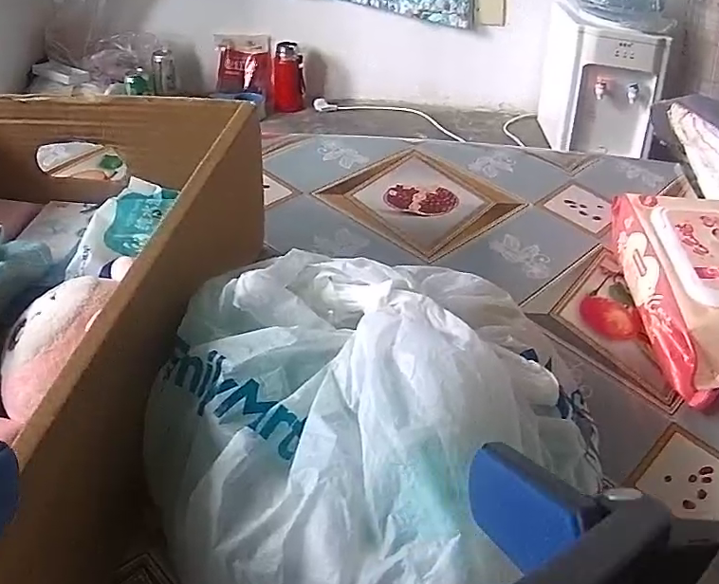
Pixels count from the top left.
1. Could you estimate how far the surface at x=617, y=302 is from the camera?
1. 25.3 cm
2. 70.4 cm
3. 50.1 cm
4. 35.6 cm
3.
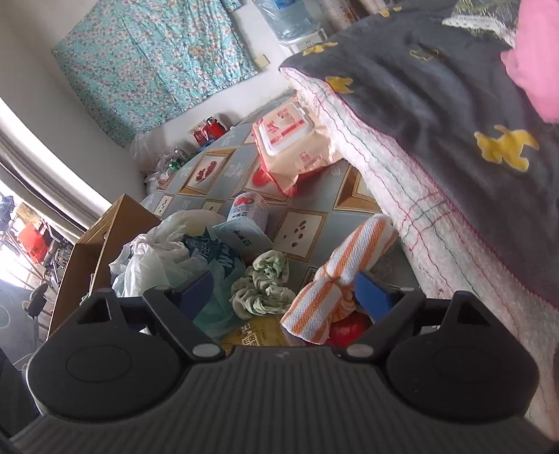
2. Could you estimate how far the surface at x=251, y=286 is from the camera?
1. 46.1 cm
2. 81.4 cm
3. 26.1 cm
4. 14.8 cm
3.
